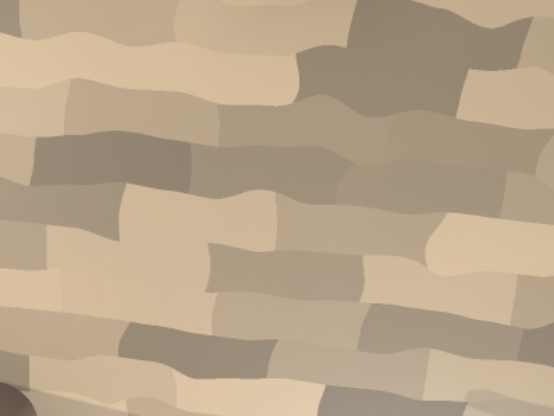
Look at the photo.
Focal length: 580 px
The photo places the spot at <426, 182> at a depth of 26.2 cm.
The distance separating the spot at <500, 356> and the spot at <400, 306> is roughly 5.1 cm.
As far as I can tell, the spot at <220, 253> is 25.9 cm from the camera.
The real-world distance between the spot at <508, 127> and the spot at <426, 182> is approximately 3.9 cm.
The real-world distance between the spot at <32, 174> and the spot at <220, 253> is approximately 9.0 cm.
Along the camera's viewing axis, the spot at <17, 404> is 24.9 cm out.
